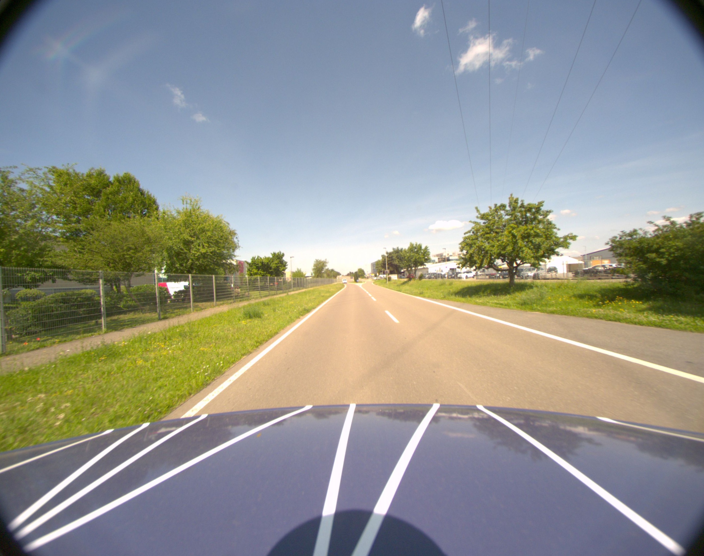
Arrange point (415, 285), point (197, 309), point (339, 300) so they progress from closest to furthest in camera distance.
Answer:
point (197, 309) → point (339, 300) → point (415, 285)

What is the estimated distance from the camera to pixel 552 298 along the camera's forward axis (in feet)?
38.4

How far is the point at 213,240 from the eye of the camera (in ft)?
57.6

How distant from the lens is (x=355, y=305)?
592 inches

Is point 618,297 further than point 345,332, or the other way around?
point 618,297

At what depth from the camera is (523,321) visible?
861cm

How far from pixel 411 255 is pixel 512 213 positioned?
25.2 m

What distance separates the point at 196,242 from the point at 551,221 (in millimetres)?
21133

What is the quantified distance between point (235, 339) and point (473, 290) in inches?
678

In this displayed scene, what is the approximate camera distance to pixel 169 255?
1519 cm

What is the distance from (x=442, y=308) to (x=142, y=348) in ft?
38.7

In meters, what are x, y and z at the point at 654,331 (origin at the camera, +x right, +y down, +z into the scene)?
(8.20, 1.38, 6.72)

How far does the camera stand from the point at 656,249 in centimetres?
810

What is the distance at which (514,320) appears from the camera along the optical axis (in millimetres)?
8995

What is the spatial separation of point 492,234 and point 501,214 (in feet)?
4.43

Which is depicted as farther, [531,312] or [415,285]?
[415,285]

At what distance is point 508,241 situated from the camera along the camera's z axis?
42.8ft

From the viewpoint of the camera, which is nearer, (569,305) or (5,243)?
(5,243)

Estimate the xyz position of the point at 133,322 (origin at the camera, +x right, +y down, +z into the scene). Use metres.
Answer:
(-9.79, 1.86, 11.00)

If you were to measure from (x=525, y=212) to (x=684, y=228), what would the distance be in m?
7.57

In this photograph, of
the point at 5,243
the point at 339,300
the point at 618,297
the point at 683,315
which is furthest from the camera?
the point at 339,300

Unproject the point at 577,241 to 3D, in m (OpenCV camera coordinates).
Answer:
(11.01, -1.95, 12.16)

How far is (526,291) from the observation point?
1407 cm
